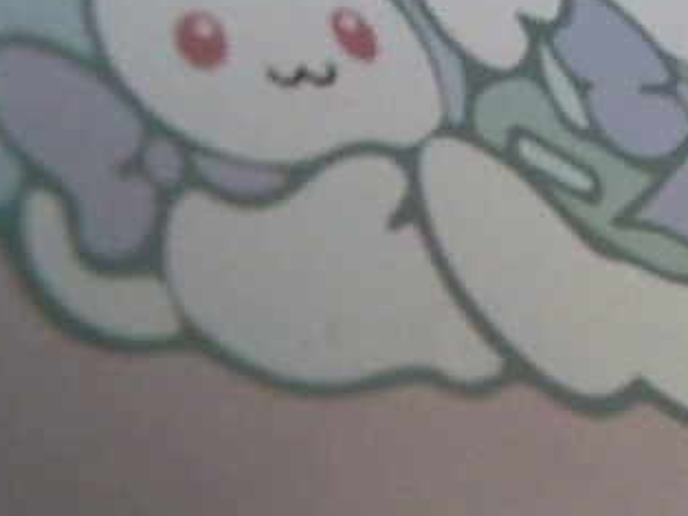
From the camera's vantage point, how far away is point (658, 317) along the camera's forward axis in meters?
0.038

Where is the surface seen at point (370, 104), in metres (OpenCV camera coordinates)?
(0.001, -0.006, 0.036)

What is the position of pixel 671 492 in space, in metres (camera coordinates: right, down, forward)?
(0.014, 0.010, 0.034)

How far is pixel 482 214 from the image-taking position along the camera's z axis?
1.40 inches

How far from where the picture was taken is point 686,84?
0.045 meters

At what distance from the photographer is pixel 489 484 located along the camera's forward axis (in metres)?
0.031

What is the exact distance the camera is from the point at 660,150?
1.66 inches

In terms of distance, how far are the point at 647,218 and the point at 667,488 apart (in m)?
0.013

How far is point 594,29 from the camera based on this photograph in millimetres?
44

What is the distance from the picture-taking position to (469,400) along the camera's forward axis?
0.106 feet

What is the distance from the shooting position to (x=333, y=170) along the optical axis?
0.111 ft

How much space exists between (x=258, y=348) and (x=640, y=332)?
0.017 m

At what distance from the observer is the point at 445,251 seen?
34mm

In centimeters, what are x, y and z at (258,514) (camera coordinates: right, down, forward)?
(-0.3, 0.9, 2.9)

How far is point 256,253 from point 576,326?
0.045 ft

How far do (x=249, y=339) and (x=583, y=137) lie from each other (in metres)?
0.019
